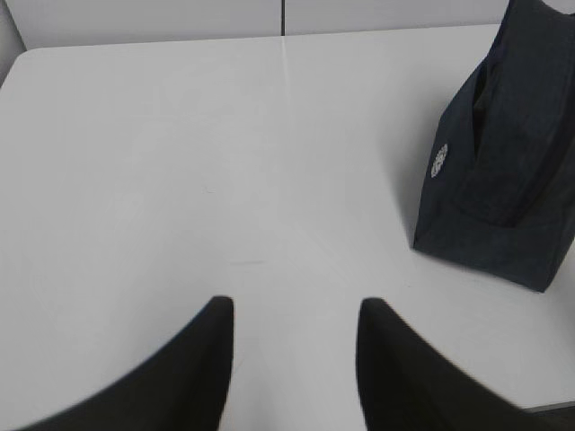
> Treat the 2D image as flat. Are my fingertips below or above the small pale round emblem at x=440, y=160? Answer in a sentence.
In the 2D image, the fingertips are below the small pale round emblem at x=440, y=160.
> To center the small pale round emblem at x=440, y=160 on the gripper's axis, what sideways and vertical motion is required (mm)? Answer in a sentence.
Aligning the claw with the small pale round emblem at x=440, y=160 in the gripper's own frame takes 132 millimetres right and 32 millimetres down.
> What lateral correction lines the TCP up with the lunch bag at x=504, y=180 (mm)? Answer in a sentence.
Taken left-right from the claw, the lunch bag at x=504, y=180 is located 145 millimetres right.
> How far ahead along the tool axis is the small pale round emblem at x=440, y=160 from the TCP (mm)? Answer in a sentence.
The forward offset of the small pale round emblem at x=440, y=160 from the gripper's fingertips along the approach axis is 284 millimetres.
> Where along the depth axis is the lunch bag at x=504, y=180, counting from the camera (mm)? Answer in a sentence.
The depth of the lunch bag at x=504, y=180 is 305 millimetres.
